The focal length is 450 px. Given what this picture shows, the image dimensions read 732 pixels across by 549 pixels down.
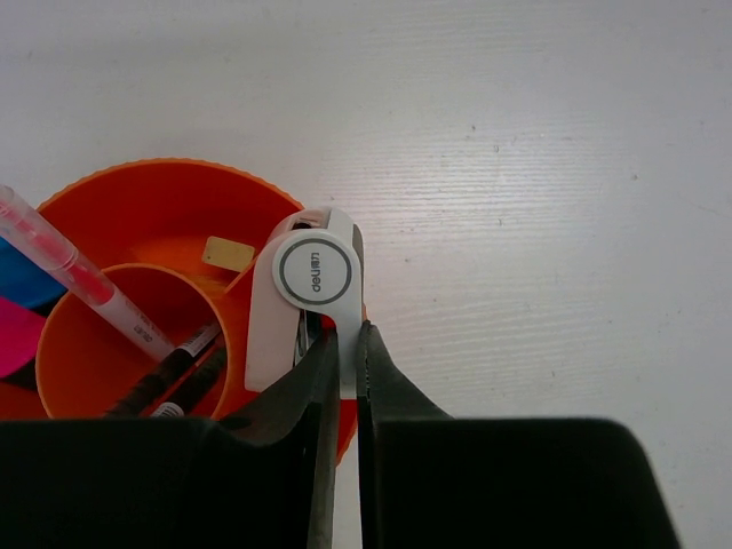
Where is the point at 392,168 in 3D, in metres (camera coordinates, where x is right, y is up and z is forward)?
(0.015, 0.065, 0.270)

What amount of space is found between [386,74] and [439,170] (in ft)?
0.224

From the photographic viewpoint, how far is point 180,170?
173 millimetres

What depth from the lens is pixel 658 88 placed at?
0.277 m

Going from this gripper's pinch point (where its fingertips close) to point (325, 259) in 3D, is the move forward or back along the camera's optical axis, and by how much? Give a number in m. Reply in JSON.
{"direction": "back", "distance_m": 0.019}

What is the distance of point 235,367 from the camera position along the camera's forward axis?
14.6 cm

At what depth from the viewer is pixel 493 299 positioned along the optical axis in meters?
0.265

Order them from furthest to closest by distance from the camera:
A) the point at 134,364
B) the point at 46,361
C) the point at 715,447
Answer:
the point at 715,447 > the point at 134,364 > the point at 46,361

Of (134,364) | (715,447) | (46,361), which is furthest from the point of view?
(715,447)

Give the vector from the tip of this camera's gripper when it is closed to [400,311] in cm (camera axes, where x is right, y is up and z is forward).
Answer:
(2.4, -0.1, 11.4)

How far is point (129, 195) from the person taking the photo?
0.180 m

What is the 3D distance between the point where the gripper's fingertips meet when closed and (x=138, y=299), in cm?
8.5

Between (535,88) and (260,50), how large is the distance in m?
0.171

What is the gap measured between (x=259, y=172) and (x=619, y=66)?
23.2 centimetres

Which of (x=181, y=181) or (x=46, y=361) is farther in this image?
(x=181, y=181)

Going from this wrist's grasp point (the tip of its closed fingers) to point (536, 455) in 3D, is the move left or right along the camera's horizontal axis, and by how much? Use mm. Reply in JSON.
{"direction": "right", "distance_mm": 17}

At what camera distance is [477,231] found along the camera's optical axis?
0.268 m

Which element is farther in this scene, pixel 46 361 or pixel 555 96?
pixel 555 96

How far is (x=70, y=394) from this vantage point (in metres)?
0.151

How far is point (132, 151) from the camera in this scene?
0.269 metres

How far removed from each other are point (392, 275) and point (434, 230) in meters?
0.036

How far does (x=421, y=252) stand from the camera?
0.267 meters

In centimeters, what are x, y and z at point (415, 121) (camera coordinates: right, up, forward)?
(2.9, 9.4, 27.3)

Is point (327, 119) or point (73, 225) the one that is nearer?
point (73, 225)

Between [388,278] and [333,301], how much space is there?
0.438 feet

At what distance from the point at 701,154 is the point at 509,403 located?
0.193 meters

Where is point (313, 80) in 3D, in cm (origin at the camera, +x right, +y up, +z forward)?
(-3.3, 12.0, 27.4)
